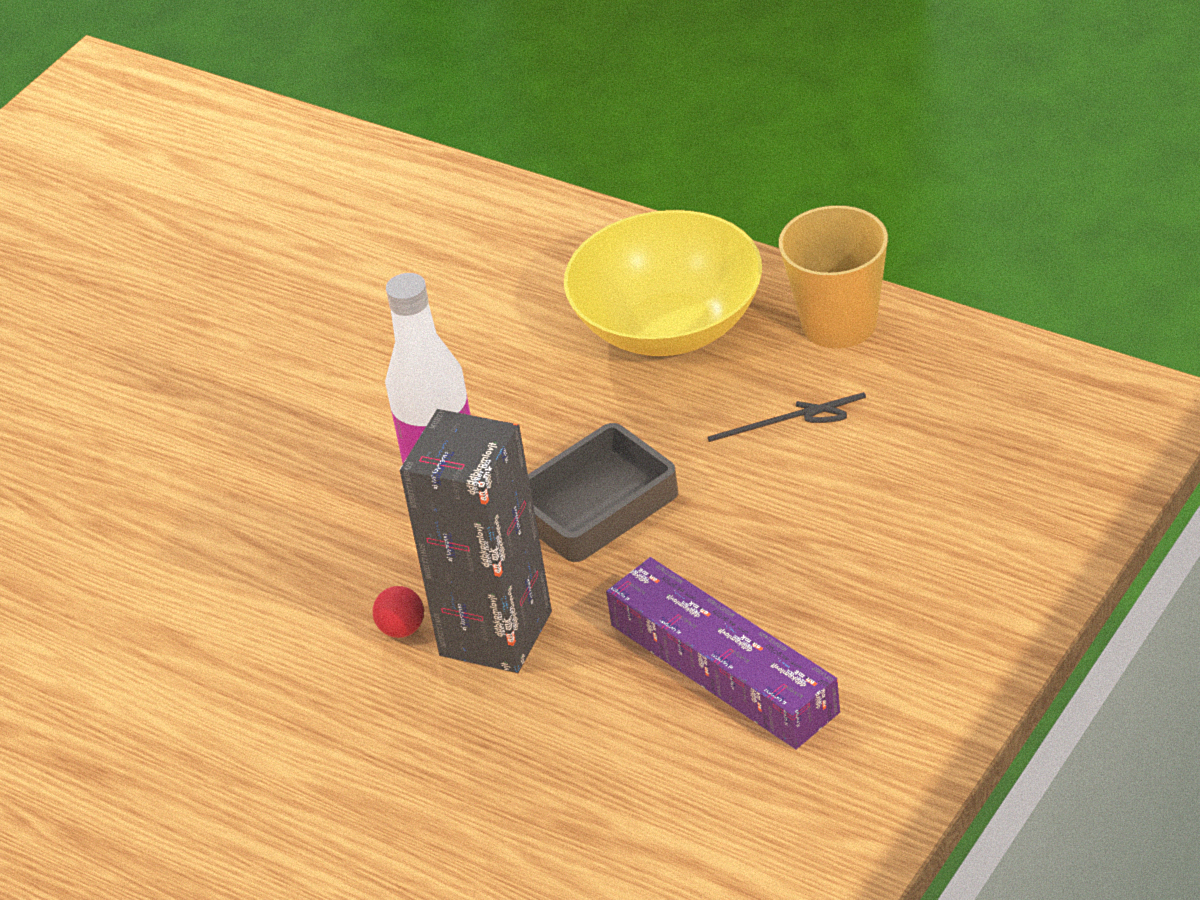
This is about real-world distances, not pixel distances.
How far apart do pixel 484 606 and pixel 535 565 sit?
57mm

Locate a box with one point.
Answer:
(724, 652)

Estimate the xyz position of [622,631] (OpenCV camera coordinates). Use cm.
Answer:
(1.7, 13.8, 234.5)

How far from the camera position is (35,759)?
231.9 cm

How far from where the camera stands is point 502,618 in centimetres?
228.9

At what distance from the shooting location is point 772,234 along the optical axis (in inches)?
145.62

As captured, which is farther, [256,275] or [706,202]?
[706,202]

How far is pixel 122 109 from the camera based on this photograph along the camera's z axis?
2919 mm

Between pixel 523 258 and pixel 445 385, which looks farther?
pixel 523 258

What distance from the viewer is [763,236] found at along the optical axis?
3698 millimetres

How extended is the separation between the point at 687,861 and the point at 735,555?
30.4cm

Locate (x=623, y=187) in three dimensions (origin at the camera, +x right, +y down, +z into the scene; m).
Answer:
(0.029, -0.323, 3.797)

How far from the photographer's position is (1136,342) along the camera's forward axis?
348.6cm

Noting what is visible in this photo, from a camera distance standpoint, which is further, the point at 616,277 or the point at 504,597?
the point at 616,277

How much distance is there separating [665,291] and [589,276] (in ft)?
0.225

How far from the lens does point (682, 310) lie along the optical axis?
102.71 inches

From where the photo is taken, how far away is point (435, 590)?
7.535 feet

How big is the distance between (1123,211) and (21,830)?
182.8cm
